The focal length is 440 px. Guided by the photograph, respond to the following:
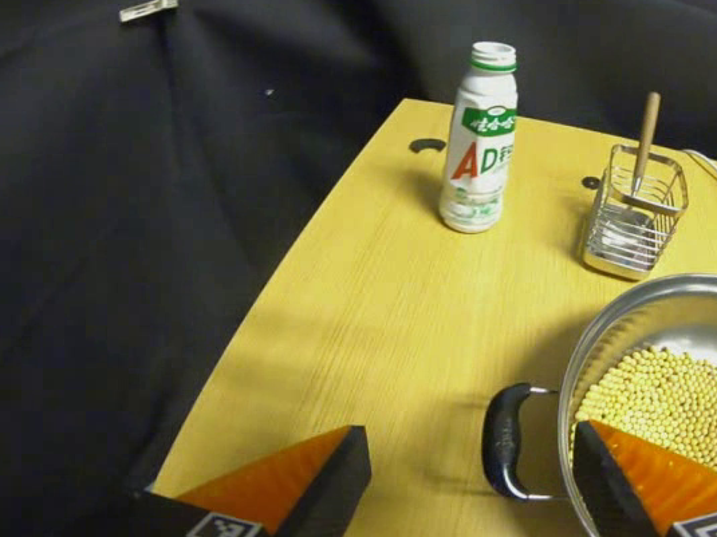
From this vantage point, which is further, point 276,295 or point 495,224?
point 495,224

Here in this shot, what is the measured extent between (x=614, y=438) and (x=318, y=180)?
741 mm

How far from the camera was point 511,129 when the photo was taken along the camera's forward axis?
324 millimetres

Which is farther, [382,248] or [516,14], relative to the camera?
[516,14]

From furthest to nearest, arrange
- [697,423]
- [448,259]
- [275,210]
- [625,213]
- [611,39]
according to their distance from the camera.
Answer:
[275,210]
[611,39]
[448,259]
[625,213]
[697,423]

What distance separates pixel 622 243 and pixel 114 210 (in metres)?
0.695

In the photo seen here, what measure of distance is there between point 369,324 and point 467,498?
16.6 centimetres

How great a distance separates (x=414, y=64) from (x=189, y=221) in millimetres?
489

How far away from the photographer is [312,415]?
282mm

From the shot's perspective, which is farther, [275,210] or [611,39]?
[275,210]

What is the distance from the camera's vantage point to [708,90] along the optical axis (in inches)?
19.05

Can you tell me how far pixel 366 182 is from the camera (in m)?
0.472

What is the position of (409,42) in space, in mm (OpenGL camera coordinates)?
(58, 390, -570)

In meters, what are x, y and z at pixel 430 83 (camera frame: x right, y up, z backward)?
(0.101, 0.331, -0.614)

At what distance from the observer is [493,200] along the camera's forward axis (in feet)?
1.245

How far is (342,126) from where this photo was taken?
70.9 cm

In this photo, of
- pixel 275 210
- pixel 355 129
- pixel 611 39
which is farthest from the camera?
pixel 275 210

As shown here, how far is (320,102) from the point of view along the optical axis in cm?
68.2

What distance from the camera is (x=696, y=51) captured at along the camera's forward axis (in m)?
0.444

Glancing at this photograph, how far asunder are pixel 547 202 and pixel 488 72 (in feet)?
0.670

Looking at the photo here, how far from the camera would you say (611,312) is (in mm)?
241

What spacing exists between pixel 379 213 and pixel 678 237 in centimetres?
33.8

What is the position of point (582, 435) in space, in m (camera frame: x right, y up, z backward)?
(0.073, -0.069, -0.124)
